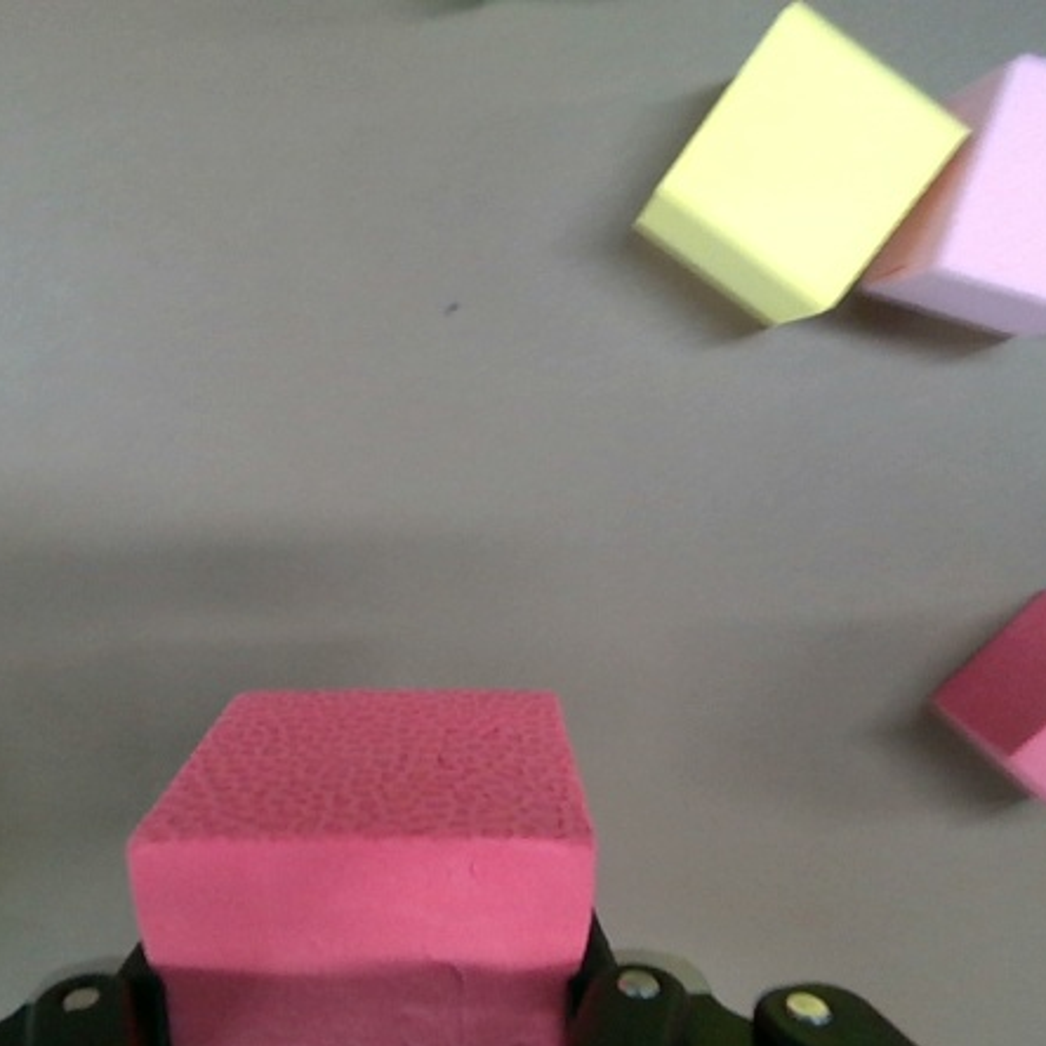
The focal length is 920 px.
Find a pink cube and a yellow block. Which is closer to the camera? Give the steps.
Pink cube: pixel (361, 870), depth ≈ 11.9 cm
Yellow block: pixel (818, 147), depth ≈ 26.0 cm
Compare the depths: 11.9 < 26.0
Closer: pink cube
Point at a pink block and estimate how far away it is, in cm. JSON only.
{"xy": [1042, 234], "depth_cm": 25.9}
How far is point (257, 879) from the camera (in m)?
0.119
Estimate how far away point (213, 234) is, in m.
0.336
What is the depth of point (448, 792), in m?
0.132
